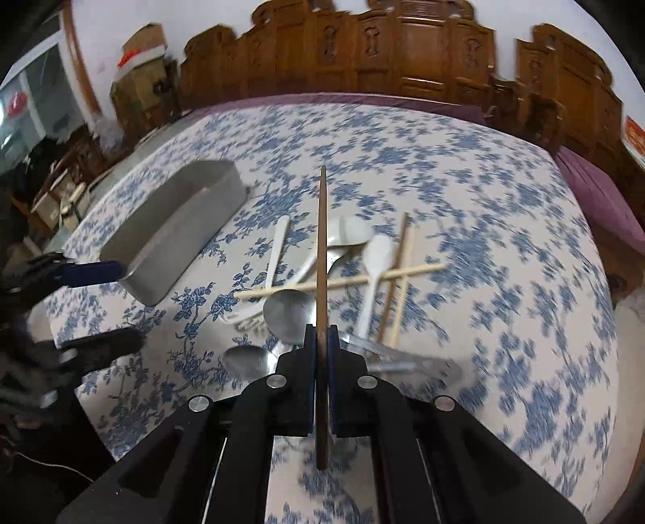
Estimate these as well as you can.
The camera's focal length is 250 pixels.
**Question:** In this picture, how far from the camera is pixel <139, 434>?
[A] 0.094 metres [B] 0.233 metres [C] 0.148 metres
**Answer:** [C]

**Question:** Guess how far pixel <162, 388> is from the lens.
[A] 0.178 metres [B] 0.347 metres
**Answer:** [A]

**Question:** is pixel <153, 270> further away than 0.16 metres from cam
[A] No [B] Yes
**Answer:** [B]

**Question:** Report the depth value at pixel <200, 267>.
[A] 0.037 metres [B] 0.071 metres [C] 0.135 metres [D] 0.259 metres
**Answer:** [D]

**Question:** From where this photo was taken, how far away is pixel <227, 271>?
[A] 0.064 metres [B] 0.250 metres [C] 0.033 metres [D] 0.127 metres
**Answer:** [B]

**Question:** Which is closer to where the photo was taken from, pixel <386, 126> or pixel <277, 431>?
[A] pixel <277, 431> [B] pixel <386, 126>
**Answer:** [A]

